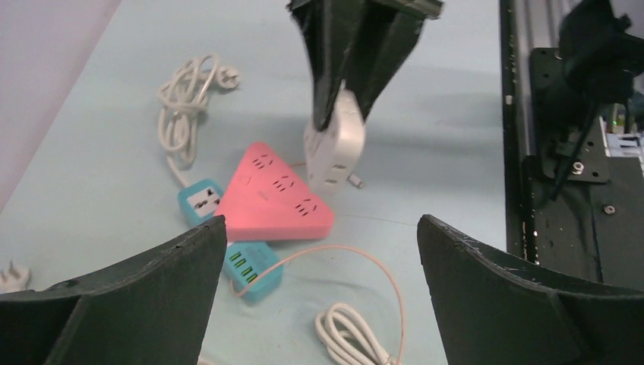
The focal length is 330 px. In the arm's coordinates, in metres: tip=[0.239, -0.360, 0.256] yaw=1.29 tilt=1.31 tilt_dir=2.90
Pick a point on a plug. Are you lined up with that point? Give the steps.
Plug: pixel (334, 146)
Spot straight below the gripper: (359, 291)
Error right in the image ~ 0.004 m
Error up in the image ~ 0.054 m
Image right, in the arm's axes = (cos(yaw), sin(yaw)) = (cos(1.29), sin(1.29)) = (0.277, 0.961)
Image up, in the arm's axes = (-sin(yaw), cos(yaw)) = (-0.961, 0.277)
Move = error right * image right + error up * image up = 0.004 * (0.277, 0.961) + 0.054 * (-0.961, 0.277) = (-0.051, 0.019) m
Target = tip + move = (0.239, -0.360) + (-0.051, 0.019) = (0.188, -0.341) m
Length of the move = sqrt((-0.051)**2 + 0.019**2) = 0.054 m
Lined up (within 0.02 m)? 0.054 >= 0.02, so no
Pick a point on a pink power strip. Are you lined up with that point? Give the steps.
Pink power strip: pixel (271, 209)
Spot straight below the gripper: (359, 291)
Error right in the image ~ -0.091 m
Error up in the image ~ 0.085 m
Image right, in the arm's axes = (cos(yaw), sin(yaw)) = (cos(1.29), sin(1.29)) = (0.277, 0.961)
Image up, in the arm's axes = (-sin(yaw), cos(yaw)) = (-0.961, 0.277)
Move = error right * image right + error up * image up = -0.091 * (0.277, 0.961) + 0.085 * (-0.961, 0.277) = (-0.107, -0.064) m
Target = tip + move = (0.239, -0.360) + (-0.107, -0.064) = (0.132, -0.424) m
Length of the move = sqrt((-0.107)**2 + (-0.064)**2) = 0.125 m
Lined up (within 0.02 m)? 0.125 >= 0.02, so no
